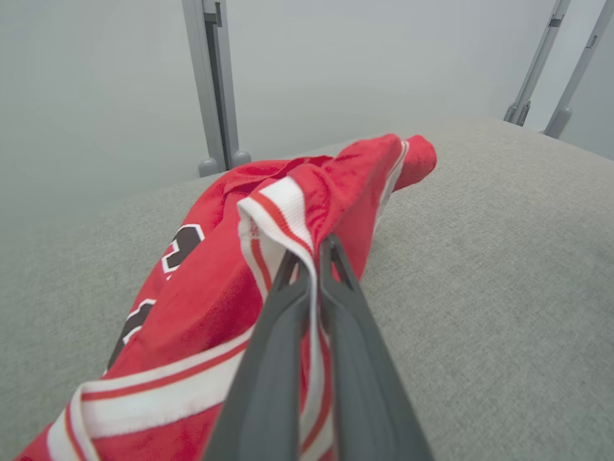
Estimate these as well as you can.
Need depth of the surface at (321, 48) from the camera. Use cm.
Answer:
Roughly 60.0 cm.
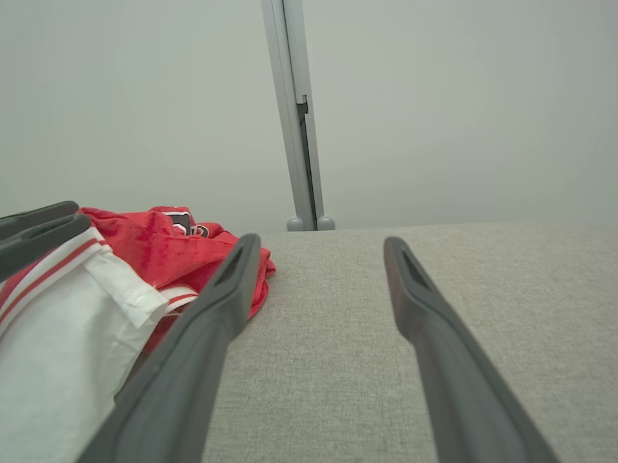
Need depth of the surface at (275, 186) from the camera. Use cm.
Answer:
Roughly 68.0 cm.
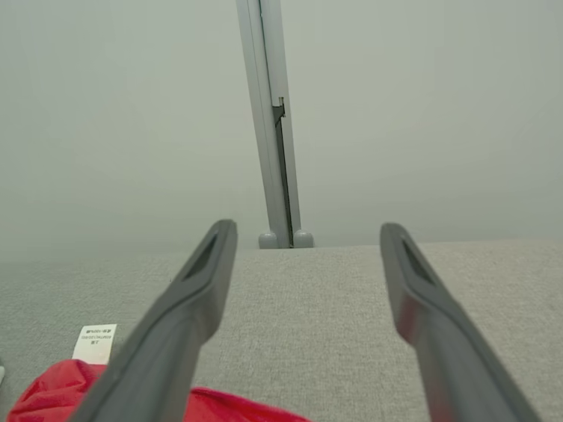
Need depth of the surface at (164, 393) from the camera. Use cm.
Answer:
Roughly 6.3 cm.
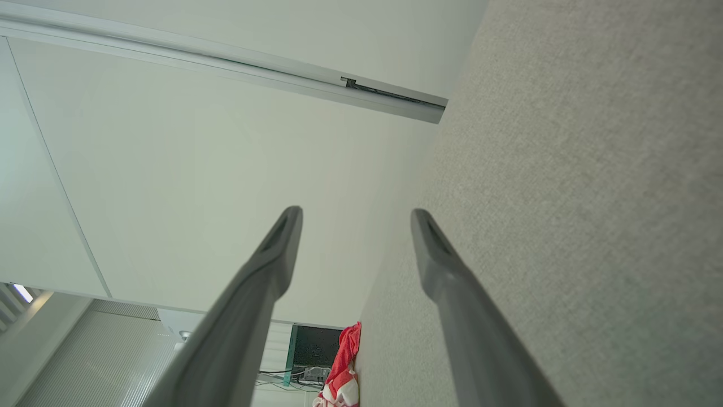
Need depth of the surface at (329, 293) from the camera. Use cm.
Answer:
Roughly 107.8 cm.
